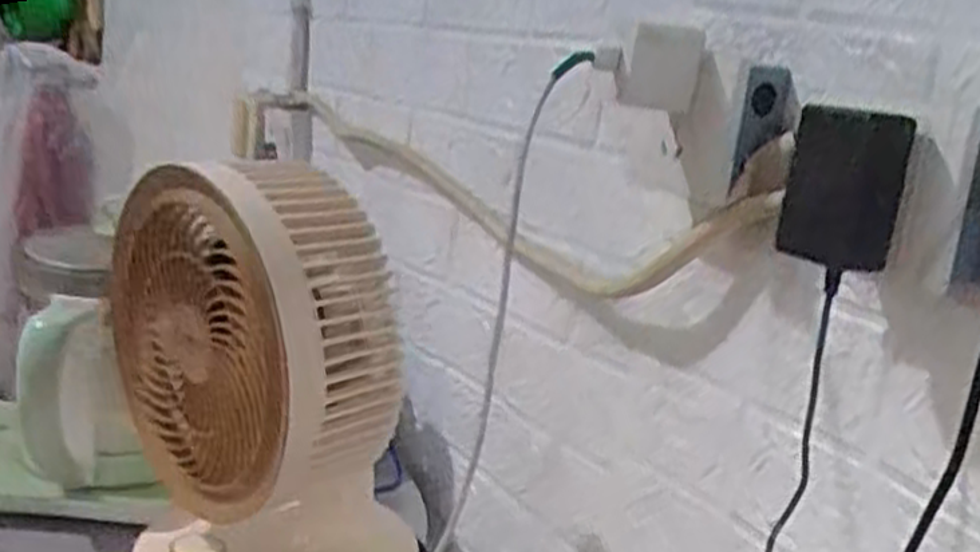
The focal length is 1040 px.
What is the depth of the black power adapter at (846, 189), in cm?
47.1
